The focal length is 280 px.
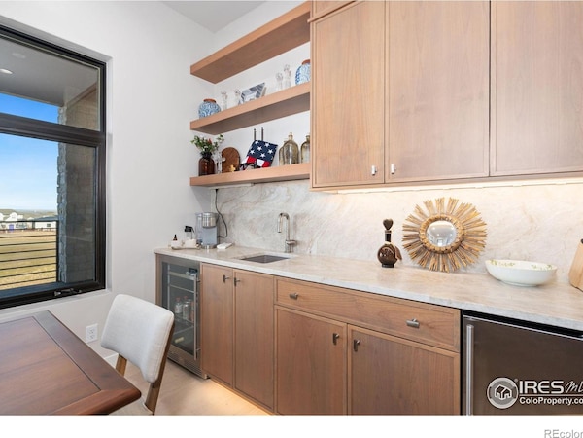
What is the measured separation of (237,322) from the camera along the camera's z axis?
188 centimetres

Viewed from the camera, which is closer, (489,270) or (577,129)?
(577,129)

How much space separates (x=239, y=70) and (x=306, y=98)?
112cm

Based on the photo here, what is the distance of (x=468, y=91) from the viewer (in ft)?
4.38

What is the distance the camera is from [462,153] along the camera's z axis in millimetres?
1357

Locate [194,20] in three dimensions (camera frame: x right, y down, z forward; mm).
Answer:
(-971, -1988, 2848)

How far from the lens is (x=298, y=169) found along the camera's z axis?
2.02 meters

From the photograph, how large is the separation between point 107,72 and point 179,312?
2.09 m

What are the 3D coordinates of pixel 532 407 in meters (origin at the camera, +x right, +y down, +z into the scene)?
(0.84, 0.65, 0.96)

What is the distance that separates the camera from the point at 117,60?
7.69ft

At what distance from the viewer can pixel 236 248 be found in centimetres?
266

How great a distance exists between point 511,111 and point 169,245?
2.68m

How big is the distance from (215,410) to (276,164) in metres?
1.88

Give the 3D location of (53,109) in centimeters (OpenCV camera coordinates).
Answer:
(-175, -81, 210)

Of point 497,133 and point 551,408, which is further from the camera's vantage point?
point 497,133

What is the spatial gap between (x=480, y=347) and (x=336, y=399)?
0.75 metres

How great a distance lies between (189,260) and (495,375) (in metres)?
1.98

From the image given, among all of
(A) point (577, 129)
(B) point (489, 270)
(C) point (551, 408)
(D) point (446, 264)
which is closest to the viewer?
(C) point (551, 408)

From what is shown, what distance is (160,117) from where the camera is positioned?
2.63 metres

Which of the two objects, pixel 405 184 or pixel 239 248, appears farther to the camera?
pixel 239 248

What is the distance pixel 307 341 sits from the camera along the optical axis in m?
1.53

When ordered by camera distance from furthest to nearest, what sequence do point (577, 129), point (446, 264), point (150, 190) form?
point (150, 190)
point (446, 264)
point (577, 129)

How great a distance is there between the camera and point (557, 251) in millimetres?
1385
